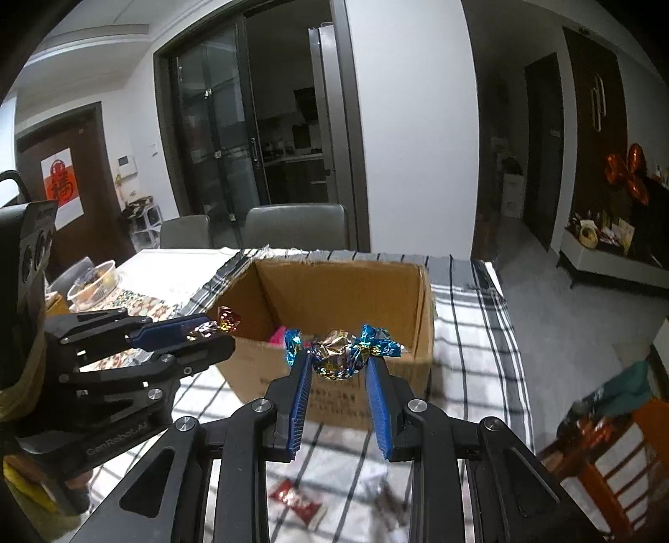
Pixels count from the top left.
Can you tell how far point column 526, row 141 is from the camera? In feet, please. 7.1 ft.
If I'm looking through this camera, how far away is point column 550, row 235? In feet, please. 6.3 ft.
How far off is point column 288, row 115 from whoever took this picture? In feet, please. 10.2 ft.
